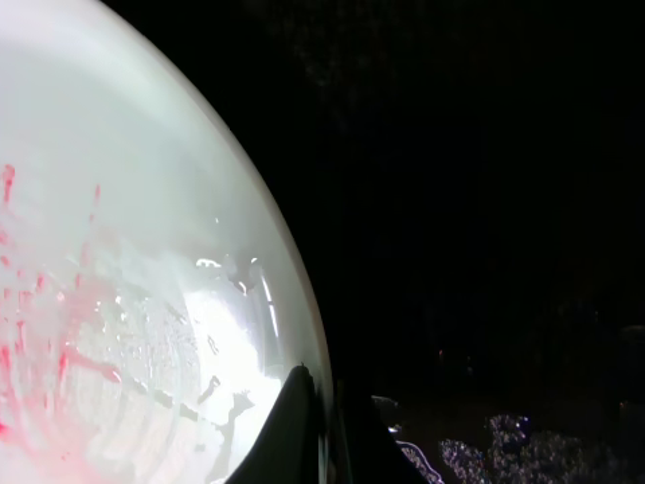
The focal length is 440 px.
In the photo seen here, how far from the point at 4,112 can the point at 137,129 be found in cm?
3.8

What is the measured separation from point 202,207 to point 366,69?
0.046 m

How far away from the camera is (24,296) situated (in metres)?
0.111

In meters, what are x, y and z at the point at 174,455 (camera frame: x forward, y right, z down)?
(0.115, -0.040, 0.057)

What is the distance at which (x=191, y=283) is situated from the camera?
101 mm

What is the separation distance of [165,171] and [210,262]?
2.3cm

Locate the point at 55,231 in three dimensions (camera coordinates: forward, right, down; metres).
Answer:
(0.107, -0.067, -0.003)

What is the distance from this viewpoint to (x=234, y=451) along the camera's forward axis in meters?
0.110

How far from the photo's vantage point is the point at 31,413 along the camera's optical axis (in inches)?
4.71

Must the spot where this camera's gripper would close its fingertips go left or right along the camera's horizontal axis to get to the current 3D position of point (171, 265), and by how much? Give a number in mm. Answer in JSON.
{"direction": "left", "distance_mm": 33}

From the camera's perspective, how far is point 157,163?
9.8 centimetres

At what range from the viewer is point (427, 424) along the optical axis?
10.2 cm

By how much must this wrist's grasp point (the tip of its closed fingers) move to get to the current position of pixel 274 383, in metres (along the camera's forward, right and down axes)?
(0.009, -0.009, 0.000)

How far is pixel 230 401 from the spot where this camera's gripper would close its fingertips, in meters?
0.024

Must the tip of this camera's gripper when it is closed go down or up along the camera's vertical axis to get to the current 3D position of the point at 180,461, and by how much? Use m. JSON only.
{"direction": "down", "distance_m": 0.024}

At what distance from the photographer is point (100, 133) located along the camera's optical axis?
10.1 cm

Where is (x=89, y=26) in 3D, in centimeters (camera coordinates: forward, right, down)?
(9.3, -5.1, -4.7)

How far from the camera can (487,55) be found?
0.276 feet

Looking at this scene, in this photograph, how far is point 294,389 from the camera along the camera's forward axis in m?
0.081

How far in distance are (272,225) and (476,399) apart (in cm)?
6.1

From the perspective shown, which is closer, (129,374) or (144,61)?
(144,61)

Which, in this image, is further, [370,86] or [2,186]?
[2,186]

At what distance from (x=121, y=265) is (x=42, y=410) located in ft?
0.173

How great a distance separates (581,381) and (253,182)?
0.083 metres
